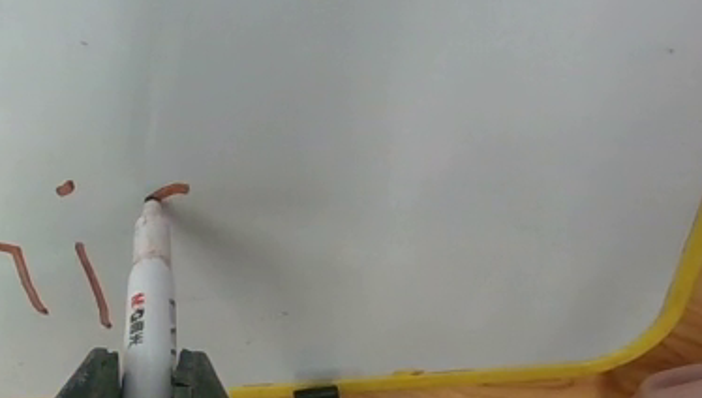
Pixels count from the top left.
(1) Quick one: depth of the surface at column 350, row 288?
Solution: approximately 217 millimeters
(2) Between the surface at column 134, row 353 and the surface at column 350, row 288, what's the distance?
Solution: approximately 92 millimeters
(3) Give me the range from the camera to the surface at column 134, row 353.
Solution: approximately 132 millimeters
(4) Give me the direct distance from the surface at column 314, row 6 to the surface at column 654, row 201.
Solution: approximately 98 millimeters
